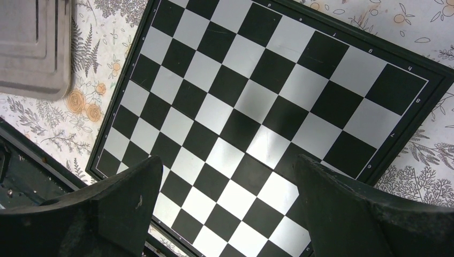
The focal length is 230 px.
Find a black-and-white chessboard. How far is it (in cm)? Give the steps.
Location: (257, 85)
Opposite edges: (124, 75), (365, 179)
Size in the image = sqrt((365 - 124)^2 + (179 - 75)^2) = 262 px
Physical size: about 30.4 cm
Distance from the camera = focal length * physical size / size in the image = 230 * 30.4 / 262 = 26.7 cm
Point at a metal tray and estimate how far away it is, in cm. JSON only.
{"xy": [35, 21], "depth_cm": 37.3}
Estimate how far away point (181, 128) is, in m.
0.281
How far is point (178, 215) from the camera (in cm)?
29.6
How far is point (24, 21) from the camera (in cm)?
38.1
